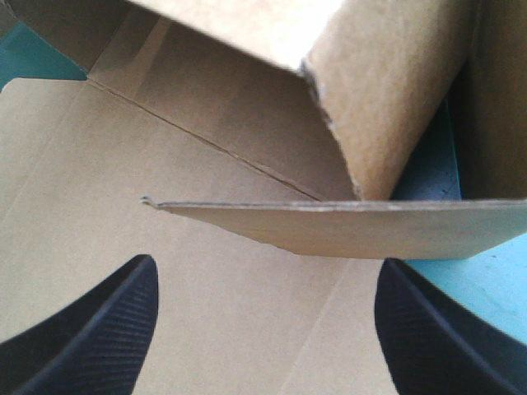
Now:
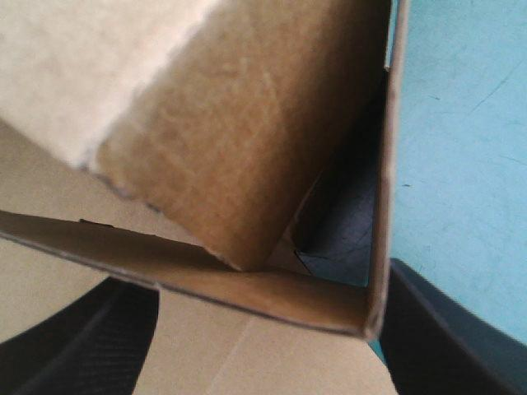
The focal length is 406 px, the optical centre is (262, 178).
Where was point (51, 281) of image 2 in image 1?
hidden
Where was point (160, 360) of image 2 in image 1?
[248, 335]
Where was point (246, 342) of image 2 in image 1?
[330, 314]
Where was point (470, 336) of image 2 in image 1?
on the gripper
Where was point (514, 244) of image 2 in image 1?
out of view
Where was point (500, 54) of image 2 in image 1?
out of view
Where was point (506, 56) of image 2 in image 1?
out of view
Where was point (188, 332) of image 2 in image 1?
[273, 309]
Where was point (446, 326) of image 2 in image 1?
on the gripper
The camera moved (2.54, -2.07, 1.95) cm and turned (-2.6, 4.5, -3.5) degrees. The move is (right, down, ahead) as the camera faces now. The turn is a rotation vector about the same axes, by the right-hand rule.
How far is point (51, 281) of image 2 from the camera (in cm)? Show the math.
In image 1: hidden, so can't triangulate
Depth by eye ≈ 26.9 cm
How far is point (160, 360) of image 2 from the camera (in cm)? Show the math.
In image 1: (248, 335)
Lens distortion: small
Corrected for the turn = (248, 335) rotated by (2.6, -4.5, 3.5) degrees = (207, 313)
Parallax in x = 207 - 160 = 47 px
Pixels from centre = 207 - 262 = -55 px
Depth = (focal length × move right - pixels from centre × move ahead) / parallax = (406 × 2.54 - (-55) × 1.95) / 47 = (1031.24 - (-107.25)) / 47 = 1138.49 / 47 = 24.2 cm
